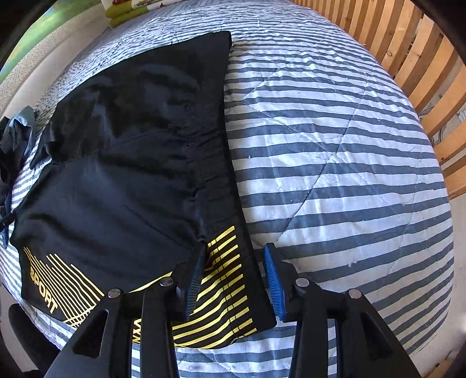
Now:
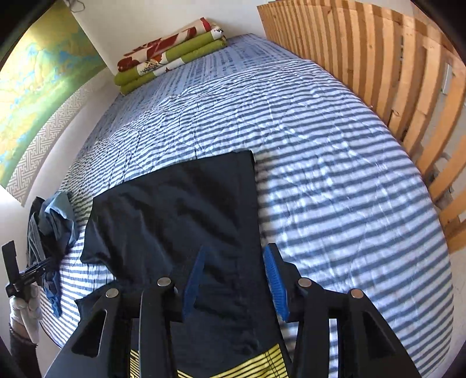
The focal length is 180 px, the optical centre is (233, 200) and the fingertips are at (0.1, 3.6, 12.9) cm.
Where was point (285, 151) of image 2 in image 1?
[267, 42]
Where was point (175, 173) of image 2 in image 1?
[145, 58]
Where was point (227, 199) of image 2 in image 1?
[195, 65]
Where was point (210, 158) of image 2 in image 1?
[185, 42]
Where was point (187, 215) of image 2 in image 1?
[145, 82]
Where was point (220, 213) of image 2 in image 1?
[182, 74]
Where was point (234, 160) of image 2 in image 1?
[210, 43]
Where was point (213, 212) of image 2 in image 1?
[175, 74]
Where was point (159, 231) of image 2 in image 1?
[111, 101]
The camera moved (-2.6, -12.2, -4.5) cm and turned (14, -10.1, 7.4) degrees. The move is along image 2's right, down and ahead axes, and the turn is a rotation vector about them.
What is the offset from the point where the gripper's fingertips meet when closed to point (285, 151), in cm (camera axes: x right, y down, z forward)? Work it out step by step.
Match in image 1: (267, 42)
Lens distortion: too large to triangulate
Estimated depth ≈ 29.4 cm
Right of the camera ≈ 9.0 cm
Down from the camera ≈ -8.5 cm
From the fingertips = (right, down, depth) - fingertips = (9.0, -8.5, 29.4) - (0.1, 3.6, 12.9) = (8.9, -12.1, 16.5) cm
Would closing now pinch that exact spot? no
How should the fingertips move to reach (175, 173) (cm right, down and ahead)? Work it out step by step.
Match in image 1: (145, 58)
Lens distortion: too large to triangulate
Estimated depth ≈ 33.7 cm
Right of the camera ≈ -11.4 cm
Down from the camera ≈ -5.4 cm
From the fingertips = (right, down, depth) - fingertips = (-11.4, -5.4, 33.7) - (0.1, 3.6, 12.9) = (-11.5, -9.0, 20.8) cm
Would closing now pinch that exact spot? no
